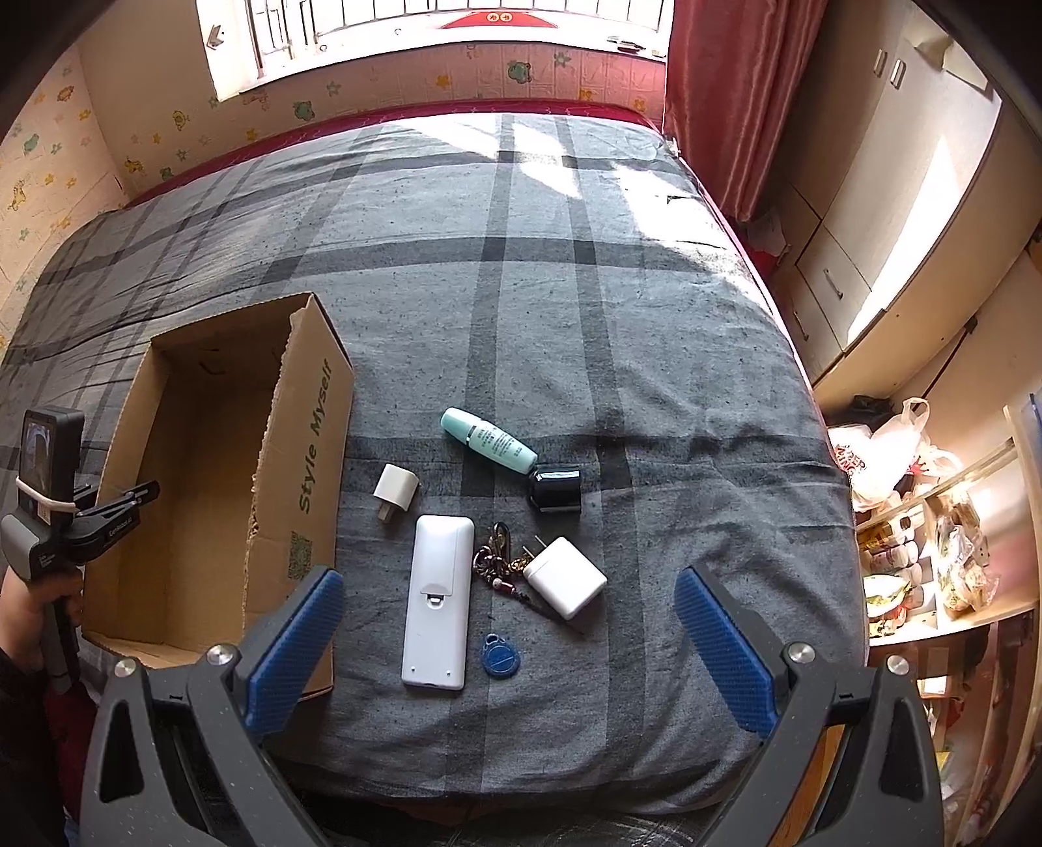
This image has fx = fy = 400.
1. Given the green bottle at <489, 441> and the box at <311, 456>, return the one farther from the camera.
The green bottle is further.
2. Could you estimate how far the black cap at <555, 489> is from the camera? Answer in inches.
Around 11.8 in.
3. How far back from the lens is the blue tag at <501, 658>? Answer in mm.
I'd estimate 265 mm.
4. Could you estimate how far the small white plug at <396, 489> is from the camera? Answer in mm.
Roughly 306 mm from the viewpoint.
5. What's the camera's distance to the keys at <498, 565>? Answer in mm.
Roughly 298 mm from the viewpoint.
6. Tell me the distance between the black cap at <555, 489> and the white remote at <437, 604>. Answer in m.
They're about 0.123 m apart.
